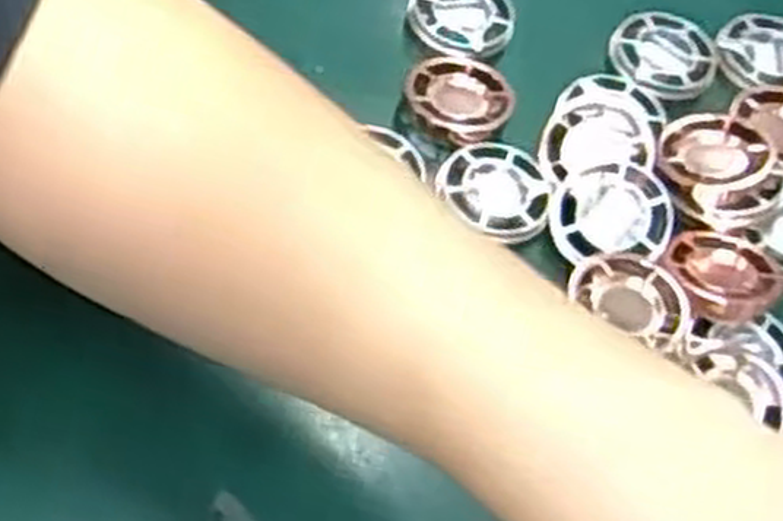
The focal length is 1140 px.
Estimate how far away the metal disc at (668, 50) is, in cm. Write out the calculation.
Edge pixels: (606, 56), (714, 56)
Actual size ≈ 4.1 cm
Size in pixels = 714 - 606 = 108 px
Distance from the camera = focal length * actual size / size in pixels = 1140 * 4.1 / 108 = 43.3 cm
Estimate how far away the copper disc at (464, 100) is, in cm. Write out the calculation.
Edge pixels: (401, 100), (514, 100)
Actual size ≈ 4.1 cm
Size in pixels = 514 - 401 = 113 px
Distance from the camera = focal length * actual size / size in pixels = 1140 * 4.1 / 113 = 41.4 cm
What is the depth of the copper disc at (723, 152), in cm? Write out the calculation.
Edge pixels: (657, 149), (776, 156)
Actual size ≈ 4.1 cm
Size in pixels = sqrt((776 - 657)^2 + (156 - 149)^2) = 119 px
Distance from the camera = focal length * actual size / size in pixels = 1140 * 4.1 / 119 = 39.3 cm
